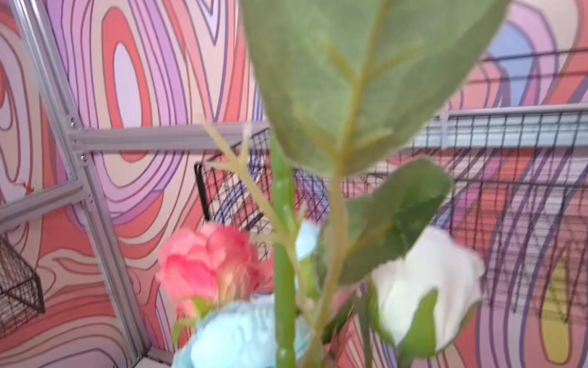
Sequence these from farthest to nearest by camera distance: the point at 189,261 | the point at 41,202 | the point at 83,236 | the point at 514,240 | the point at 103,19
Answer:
the point at 83,236
the point at 41,202
the point at 103,19
the point at 514,240
the point at 189,261

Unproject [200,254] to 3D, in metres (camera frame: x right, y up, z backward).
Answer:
(-0.061, -0.042, -0.210)

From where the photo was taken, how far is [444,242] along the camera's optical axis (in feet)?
0.546

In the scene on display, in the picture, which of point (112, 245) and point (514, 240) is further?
point (112, 245)

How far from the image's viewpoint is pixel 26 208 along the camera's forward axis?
20.90 inches

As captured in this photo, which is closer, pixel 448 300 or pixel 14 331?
pixel 448 300

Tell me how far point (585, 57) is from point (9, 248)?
2.349ft

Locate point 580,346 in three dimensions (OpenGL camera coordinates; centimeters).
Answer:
(32.7, -17.5, -38.7)

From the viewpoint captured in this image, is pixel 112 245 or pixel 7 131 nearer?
pixel 7 131

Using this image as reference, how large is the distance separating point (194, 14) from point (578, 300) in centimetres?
57.1

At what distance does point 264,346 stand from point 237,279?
8.0 cm

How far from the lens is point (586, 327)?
0.379 m

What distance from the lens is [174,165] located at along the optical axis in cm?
56.0

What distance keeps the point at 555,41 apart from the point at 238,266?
1.129 feet

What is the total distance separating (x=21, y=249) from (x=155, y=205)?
0.228 metres

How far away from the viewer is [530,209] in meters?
0.370

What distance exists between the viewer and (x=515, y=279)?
396 mm

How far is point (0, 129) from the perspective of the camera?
1.709 feet

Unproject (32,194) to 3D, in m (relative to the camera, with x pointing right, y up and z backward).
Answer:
(-0.452, -0.017, -0.556)

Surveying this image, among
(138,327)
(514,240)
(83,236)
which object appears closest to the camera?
(514,240)

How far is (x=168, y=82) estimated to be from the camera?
0.510 m

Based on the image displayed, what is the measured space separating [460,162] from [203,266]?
0.309 meters

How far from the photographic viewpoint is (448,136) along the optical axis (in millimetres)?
335
